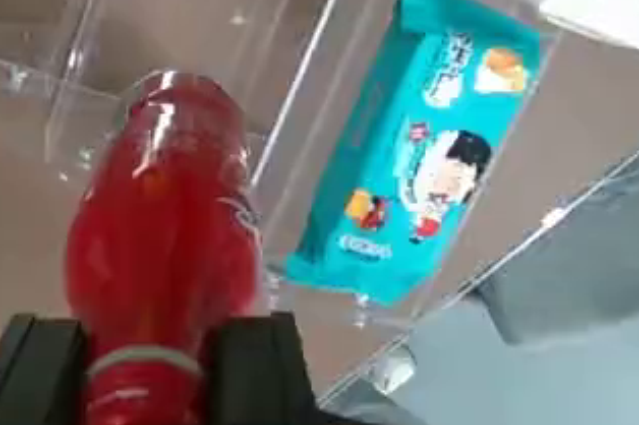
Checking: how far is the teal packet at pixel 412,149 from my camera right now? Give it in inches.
Around 10.7in.
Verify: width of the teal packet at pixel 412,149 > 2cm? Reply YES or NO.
YES.
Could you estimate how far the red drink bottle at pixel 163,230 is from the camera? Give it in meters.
Around 0.155m.
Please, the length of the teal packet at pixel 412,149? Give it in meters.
Around 0.116m.
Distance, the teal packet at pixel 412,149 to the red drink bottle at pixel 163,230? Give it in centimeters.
Around 14.1cm.
